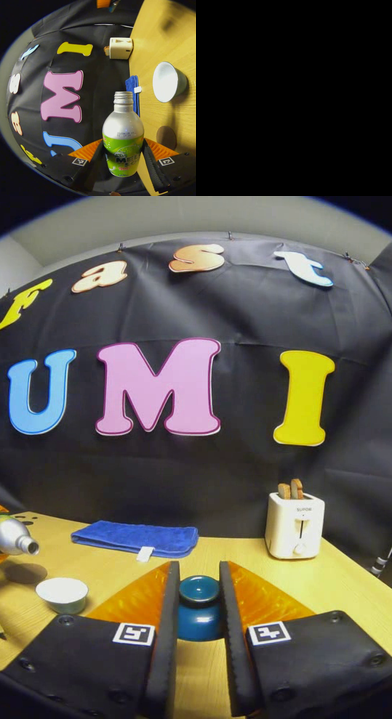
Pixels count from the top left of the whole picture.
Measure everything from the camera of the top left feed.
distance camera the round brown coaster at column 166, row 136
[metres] 0.148
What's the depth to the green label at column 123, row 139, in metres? 0.088
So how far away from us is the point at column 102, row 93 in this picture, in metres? 0.549
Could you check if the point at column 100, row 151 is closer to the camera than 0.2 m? Yes
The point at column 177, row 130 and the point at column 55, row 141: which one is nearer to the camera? point at column 177, row 130
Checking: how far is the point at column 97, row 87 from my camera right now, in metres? 0.554
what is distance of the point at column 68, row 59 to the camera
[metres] 0.573
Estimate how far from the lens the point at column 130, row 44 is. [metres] 0.431
